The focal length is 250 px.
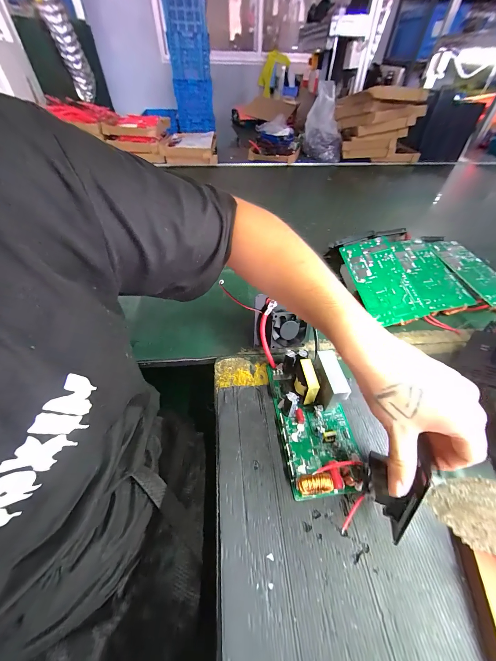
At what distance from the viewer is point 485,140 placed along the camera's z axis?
4.382ft

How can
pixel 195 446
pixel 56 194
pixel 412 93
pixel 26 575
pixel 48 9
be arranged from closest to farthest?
pixel 56 194, pixel 26 575, pixel 195 446, pixel 412 93, pixel 48 9

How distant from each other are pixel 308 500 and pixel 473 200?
4.533ft

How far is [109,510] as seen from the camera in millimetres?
308

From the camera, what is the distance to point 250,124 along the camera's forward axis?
176.8cm

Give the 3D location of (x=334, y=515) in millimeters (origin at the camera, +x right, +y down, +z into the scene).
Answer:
(97, 208, 284)

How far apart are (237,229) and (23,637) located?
47.4 centimetres

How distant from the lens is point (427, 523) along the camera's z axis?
0.915 feet

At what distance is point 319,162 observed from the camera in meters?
1.21

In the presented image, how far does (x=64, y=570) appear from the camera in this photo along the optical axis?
0.27 metres

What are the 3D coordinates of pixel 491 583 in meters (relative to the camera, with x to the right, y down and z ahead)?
(0.233, 0.241, 0.239)

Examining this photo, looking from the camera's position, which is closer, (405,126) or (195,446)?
(195,446)

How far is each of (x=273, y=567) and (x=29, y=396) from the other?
274mm

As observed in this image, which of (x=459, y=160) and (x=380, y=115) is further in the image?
(x=459, y=160)

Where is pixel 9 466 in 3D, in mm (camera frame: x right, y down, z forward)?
(-175, 100, 189)

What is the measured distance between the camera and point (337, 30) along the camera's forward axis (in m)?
1.08

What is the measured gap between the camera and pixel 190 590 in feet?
1.13

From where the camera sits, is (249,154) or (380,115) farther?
(249,154)

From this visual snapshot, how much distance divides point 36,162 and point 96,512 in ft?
1.15

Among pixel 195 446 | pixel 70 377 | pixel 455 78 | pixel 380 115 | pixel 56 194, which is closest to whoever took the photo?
pixel 56 194

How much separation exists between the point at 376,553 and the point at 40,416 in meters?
0.34

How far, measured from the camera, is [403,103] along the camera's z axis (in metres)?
0.95

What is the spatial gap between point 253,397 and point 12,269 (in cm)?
30.4
